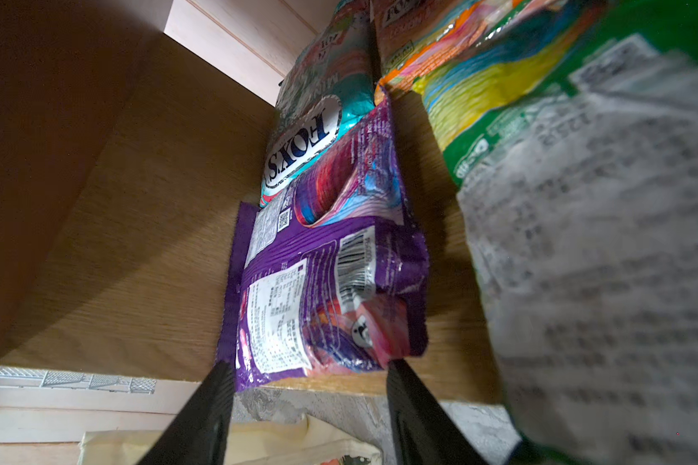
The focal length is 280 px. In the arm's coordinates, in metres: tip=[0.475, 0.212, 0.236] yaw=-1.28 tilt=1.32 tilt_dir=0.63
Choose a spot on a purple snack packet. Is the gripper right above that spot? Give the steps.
Purple snack packet: pixel (317, 307)
Where the gripper would land: (355, 381)
Gap right in the picture: about -0.007 m
Gap up in the picture: about 0.027 m
Picture right, in the arm's axes = (cos(yaw), sin(yaw)) = (cos(-1.28), sin(-1.28)) = (0.287, -0.958)
Picture up, in the arm's axes = (-sin(yaw), cos(yaw)) = (0.958, 0.287)
Move = gap right * picture right + gap up * picture up = -0.007 * (0.287, -0.958) + 0.027 * (0.958, 0.287) = (0.024, 0.014) m
Goal = tip + move = (0.475, 0.212) + (0.024, 0.014) = (0.499, 0.226) m
Length of the move = sqrt(0.024^2 + 0.014^2) = 0.028 m
Lined up (within 0.02 m)? 0.028 >= 0.02, so no
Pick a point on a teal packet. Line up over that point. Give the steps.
Teal packet: pixel (317, 141)
Where the gripper would land: (355, 381)
Gap right in the picture: about -0.007 m
Gap up in the picture: about 0.138 m
Picture right, in the arm's axes = (cos(yaw), sin(yaw)) = (cos(-1.28), sin(-1.28)) = (0.287, -0.958)
Picture up, in the arm's axes = (-sin(yaw), cos(yaw)) = (0.958, 0.287)
Move = gap right * picture right + gap up * picture up = -0.007 * (0.287, -0.958) + 0.138 * (0.958, 0.287) = (0.130, 0.046) m
Goal = tip + move = (0.475, 0.212) + (0.130, 0.046) = (0.605, 0.258) m
Length of the move = sqrt(0.130^2 + 0.046^2) = 0.138 m
Lined up before the move (within 0.02 m)? 0.138 >= 0.02, so no
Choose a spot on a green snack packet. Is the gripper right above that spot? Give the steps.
Green snack packet: pixel (578, 228)
Where the gripper would land: (355, 381)
Gap right in the picture: about 0.081 m
Gap up in the picture: about 0.012 m
Picture right, in the arm's axes = (cos(yaw), sin(yaw)) = (cos(-1.28), sin(-1.28)) = (0.287, -0.958)
Picture up, in the arm's axes = (-sin(yaw), cos(yaw)) = (0.958, 0.287)
Move = gap right * picture right + gap up * picture up = 0.081 * (0.287, -0.958) + 0.012 * (0.958, 0.287) = (0.035, -0.074) m
Goal = tip + move = (0.475, 0.212) + (0.035, -0.074) = (0.510, 0.138) m
Length of the move = sqrt(0.035^2 + (-0.074)^2) = 0.082 m
Lined up (within 0.02 m)? 0.082 >= 0.02, so no
